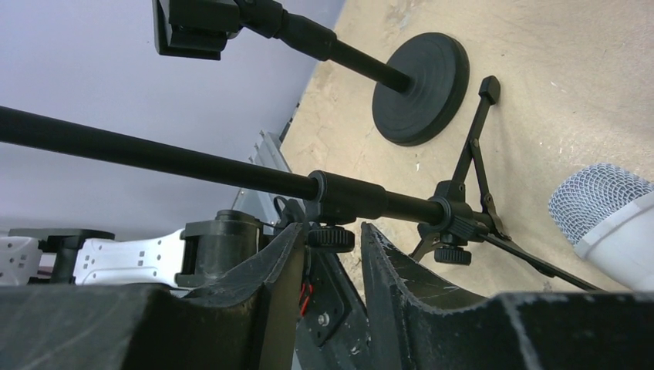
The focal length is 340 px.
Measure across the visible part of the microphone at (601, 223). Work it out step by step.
Real size ≈ 5.5 cm
Endpoints: (601, 163), (601, 270)
Size in the image = 270 − 163 = 107 px
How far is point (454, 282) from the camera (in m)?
0.262
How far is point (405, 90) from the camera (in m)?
0.316
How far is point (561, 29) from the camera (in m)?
0.229
